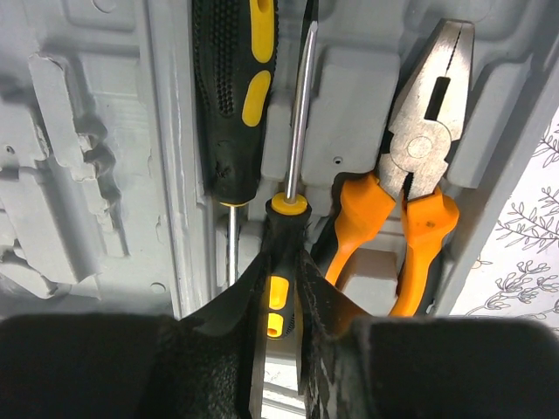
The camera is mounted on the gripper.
**Can you tell me which is farther away, the spot at (167, 130) or the spot at (315, 207)? Answer in a sentence.**
The spot at (315, 207), it's more distant.

**Which is further into the scene, the spot at (507, 310) or the spot at (121, 30)? Answer in a sentence.**
The spot at (507, 310), it's more distant.

**So how far away from us is the spot at (200, 65) in this picture? No need to be exact. Answer in a sentence.**
The spot at (200, 65) sits about 10 centimeters away.

**Estimate depth: the spot at (492, 22). No need to be exact. Tell me briefly.**
About 11 centimeters from the camera.

**How far apart, point to point, are the spot at (458, 28) and the spot at (200, 65)? No need to be exact. Tell me briefly.**
Roughly 8 centimeters in a straight line.

